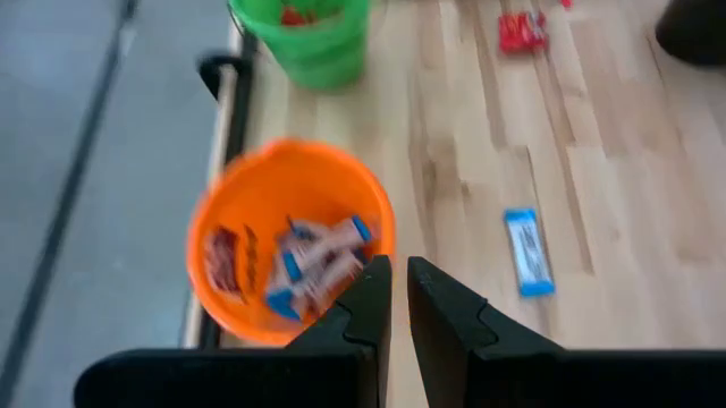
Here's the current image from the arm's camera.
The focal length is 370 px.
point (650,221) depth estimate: 41 centimetres
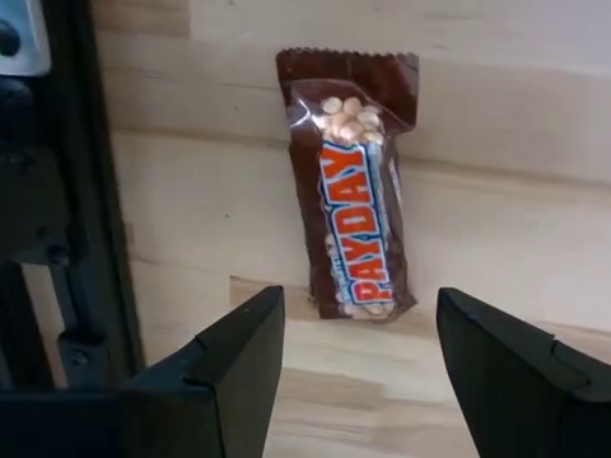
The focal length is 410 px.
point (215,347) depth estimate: 7 centimetres
